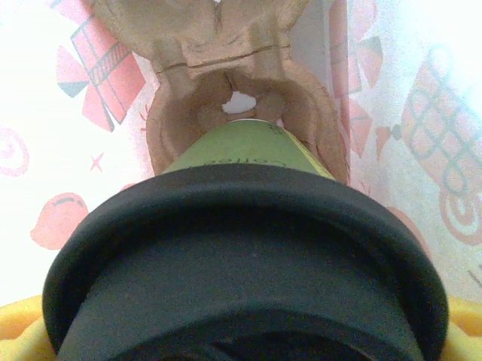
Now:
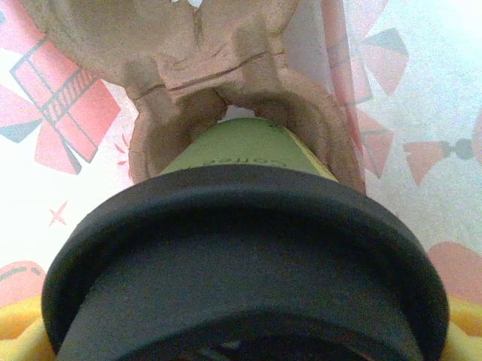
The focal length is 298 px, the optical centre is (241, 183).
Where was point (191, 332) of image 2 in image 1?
on the gripper
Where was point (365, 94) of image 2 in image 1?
[356, 85]
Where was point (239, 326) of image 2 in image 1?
on the gripper
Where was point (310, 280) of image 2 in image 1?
on the gripper
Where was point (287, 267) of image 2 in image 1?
on the gripper
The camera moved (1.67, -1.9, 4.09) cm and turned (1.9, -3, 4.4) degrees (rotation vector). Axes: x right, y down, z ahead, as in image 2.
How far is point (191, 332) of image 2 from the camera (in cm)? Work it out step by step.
Match in image 1: it moves with the camera, so can't triangulate
Depth ≈ 4.3 cm
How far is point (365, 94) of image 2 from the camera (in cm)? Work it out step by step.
Match in image 1: (356, 85)
Lens distortion: small
With the camera's turn undone = (356, 85) rotated by (-1.9, 3, -4.4) degrees = (365, 85)
Shift in y = 85 − 94 = -9 px, too small to triangulate
Depth ≈ 16.0 cm
